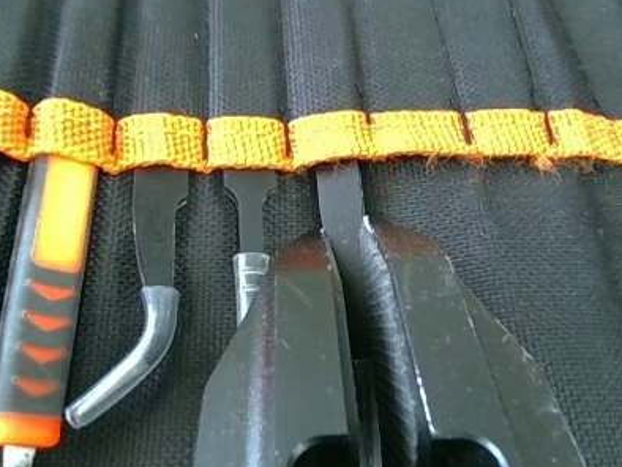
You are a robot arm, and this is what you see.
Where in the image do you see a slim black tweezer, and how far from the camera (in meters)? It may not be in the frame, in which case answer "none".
338,194, 0.101 meters

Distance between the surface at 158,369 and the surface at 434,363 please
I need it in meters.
Approximately 0.044 meters.

